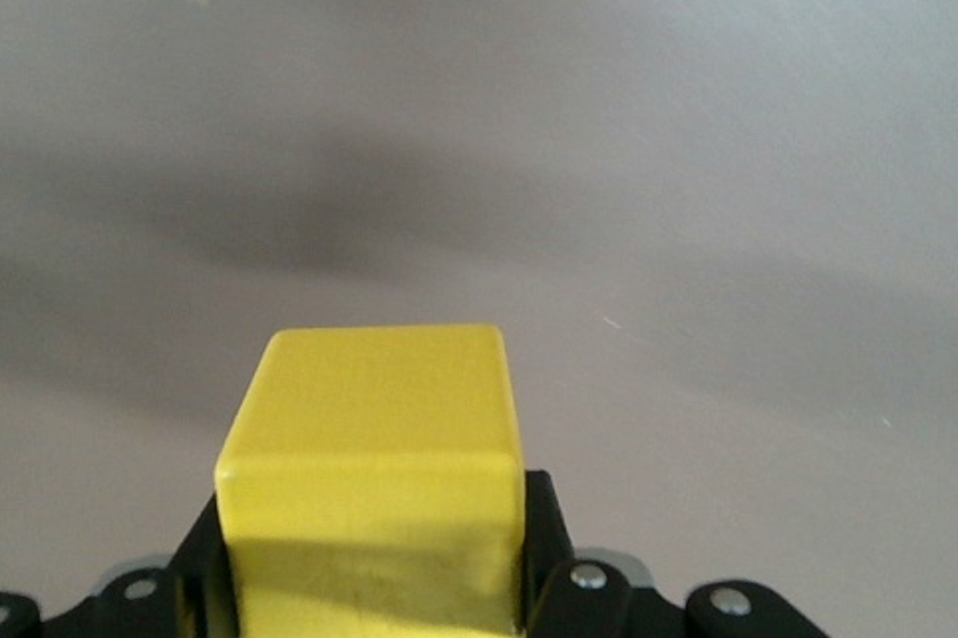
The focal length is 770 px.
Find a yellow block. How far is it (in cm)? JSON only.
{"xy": [372, 468], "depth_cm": 12.0}
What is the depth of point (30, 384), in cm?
36.0
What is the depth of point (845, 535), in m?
0.32
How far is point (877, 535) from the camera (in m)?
0.32
